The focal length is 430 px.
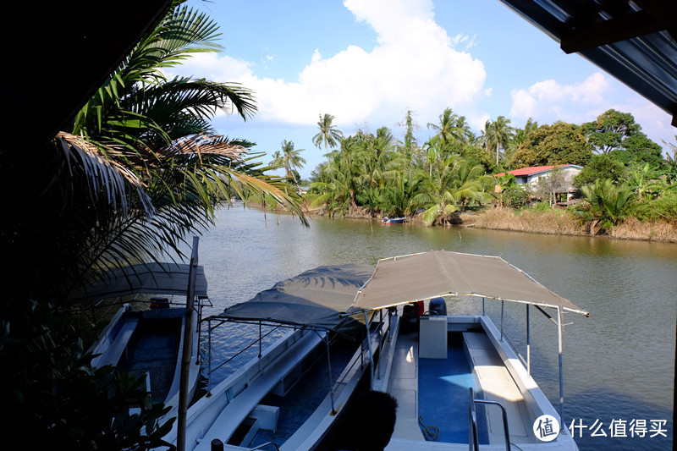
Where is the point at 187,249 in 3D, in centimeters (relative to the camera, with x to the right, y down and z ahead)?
(-772, 121, 2220)

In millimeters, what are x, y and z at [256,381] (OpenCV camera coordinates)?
(-1204, 2296, 6406)

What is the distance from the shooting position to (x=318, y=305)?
22.2 feet

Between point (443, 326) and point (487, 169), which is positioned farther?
point (487, 169)

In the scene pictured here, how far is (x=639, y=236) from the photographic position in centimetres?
2491

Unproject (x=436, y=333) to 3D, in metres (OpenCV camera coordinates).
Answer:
(1.77, 1.96, 7.88)

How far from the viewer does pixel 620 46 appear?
1917 millimetres

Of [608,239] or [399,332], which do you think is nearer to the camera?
[399,332]

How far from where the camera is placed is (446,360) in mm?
7977

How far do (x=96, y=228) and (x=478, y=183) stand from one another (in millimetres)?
33078

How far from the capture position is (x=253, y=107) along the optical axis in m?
5.77

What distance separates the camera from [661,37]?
186 cm

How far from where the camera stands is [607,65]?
212 cm

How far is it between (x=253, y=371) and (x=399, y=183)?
3424 centimetres

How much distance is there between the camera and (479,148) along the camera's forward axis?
149 ft

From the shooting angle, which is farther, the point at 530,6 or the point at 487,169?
the point at 487,169

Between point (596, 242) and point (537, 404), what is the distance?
22867 mm

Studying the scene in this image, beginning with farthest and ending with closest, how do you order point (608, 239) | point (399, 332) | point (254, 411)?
point (608, 239) → point (399, 332) → point (254, 411)

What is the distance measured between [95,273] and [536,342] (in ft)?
32.2

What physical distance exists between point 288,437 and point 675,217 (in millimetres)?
26465

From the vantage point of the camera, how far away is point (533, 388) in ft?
18.7

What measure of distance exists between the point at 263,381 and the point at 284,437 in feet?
3.44

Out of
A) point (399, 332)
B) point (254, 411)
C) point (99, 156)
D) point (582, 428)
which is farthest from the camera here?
point (399, 332)
